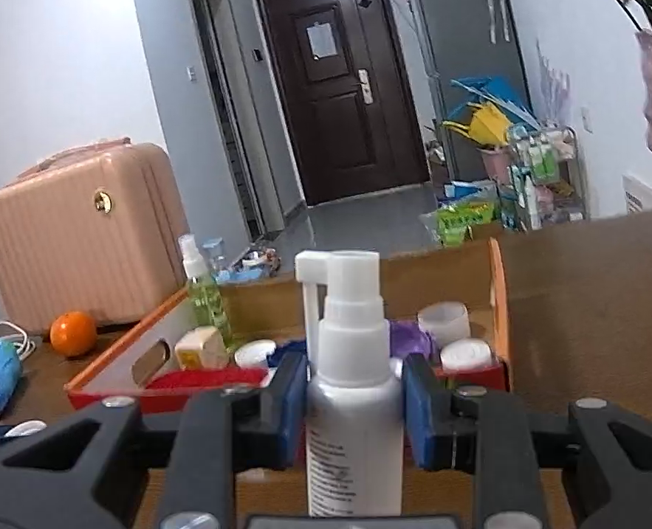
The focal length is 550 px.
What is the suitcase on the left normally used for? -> It is normally used for carrying clothes and other belongings when travelling.
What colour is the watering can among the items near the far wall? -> The watering can is yellow.
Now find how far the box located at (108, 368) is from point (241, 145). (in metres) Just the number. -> 3.78
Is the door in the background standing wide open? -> No, the door in the background is closed.
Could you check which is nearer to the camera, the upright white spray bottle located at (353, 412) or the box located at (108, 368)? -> upright white spray bottle
